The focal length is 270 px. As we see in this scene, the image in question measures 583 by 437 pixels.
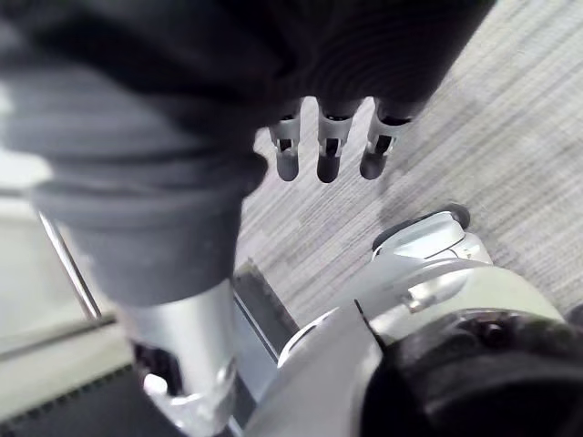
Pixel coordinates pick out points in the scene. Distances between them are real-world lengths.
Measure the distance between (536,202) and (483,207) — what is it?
7.9 cm

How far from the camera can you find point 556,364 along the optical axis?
7.4cm

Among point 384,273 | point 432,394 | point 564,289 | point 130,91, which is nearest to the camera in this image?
point 130,91

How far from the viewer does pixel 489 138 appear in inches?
19.61

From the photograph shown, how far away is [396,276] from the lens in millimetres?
143

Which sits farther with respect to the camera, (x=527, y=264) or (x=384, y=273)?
(x=527, y=264)

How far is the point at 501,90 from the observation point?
48.9 cm

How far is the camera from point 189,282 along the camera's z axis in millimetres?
65

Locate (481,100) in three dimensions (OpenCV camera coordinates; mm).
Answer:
(361, -237, 502)

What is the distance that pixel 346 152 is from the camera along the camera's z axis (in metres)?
0.601

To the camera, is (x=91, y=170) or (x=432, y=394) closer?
(x=91, y=170)

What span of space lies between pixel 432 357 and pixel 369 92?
3.26 inches

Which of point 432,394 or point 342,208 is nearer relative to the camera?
point 432,394

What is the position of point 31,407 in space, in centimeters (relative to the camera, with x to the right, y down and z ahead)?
(-43.5, 30.6, 46.3)

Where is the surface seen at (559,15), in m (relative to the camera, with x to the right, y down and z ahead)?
(0.473, -0.368, 0.449)

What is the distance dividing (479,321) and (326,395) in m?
0.055

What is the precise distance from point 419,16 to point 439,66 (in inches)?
0.89

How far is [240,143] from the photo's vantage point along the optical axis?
5.6 cm

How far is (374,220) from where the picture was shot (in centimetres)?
58.1

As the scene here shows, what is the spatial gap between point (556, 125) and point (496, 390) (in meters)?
0.598

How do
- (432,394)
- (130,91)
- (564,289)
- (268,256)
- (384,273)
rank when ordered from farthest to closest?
(268,256) → (564,289) → (384,273) → (432,394) → (130,91)

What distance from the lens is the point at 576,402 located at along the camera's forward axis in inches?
2.77

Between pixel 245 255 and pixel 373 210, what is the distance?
33.2 cm
